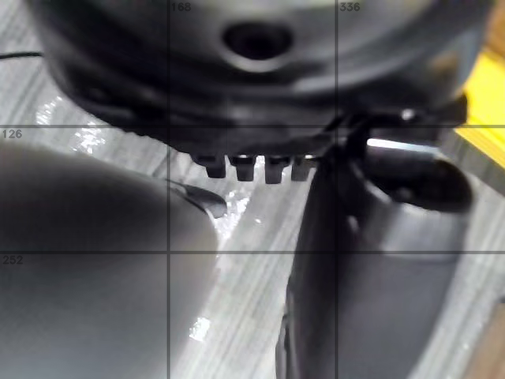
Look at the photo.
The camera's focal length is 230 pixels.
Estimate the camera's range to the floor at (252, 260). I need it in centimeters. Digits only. 62.9
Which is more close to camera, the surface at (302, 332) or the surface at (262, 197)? surface at (302, 332)
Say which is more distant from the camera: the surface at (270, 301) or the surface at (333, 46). surface at (270, 301)
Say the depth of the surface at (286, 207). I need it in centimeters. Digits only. 62.2
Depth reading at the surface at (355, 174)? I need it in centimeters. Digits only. 4.7
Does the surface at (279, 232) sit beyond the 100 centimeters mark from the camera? Nope
